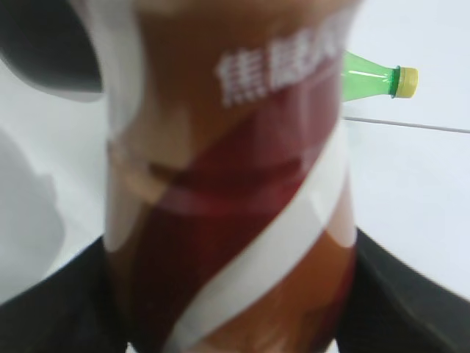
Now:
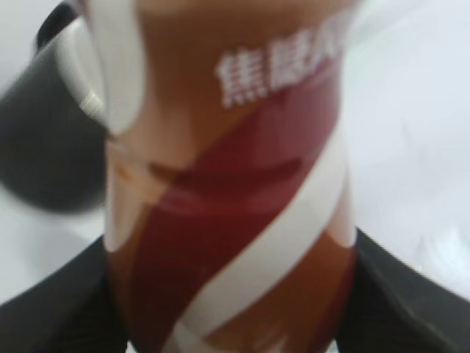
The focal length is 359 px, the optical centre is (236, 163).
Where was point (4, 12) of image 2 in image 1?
out of view
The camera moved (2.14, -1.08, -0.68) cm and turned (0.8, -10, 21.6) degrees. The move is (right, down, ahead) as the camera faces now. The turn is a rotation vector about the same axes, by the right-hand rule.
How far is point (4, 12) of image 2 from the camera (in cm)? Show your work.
Same point in image 1: out of view, so can't triangulate
Estimated depth ≈ 17.3 cm
